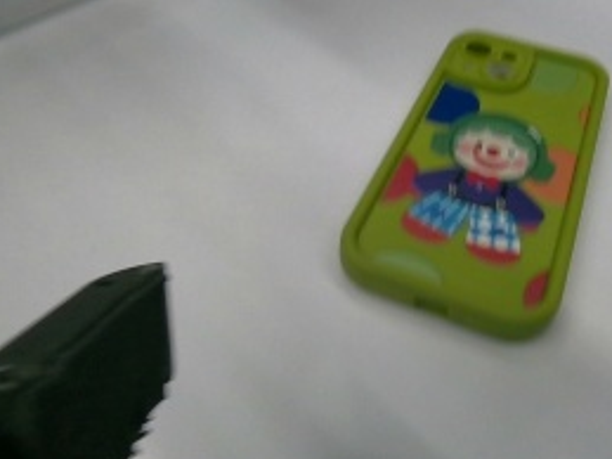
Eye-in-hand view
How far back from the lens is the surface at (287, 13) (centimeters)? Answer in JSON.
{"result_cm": 29.3}
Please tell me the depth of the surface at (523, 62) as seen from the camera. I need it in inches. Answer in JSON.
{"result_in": 9.0}
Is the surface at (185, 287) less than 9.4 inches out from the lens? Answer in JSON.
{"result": true}
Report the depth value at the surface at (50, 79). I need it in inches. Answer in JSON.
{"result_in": 10.7}
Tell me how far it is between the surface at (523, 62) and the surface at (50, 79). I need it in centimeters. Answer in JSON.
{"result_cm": 23.1}
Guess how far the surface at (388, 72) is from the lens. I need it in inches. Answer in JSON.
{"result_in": 9.9}
